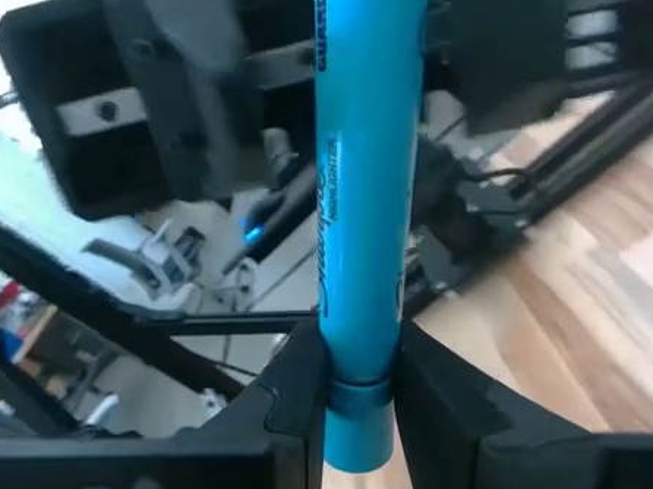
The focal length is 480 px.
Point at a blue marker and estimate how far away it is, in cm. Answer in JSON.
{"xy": [371, 21], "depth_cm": 6.7}
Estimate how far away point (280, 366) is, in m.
0.081
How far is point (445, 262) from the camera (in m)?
0.530
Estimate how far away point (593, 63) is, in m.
0.140
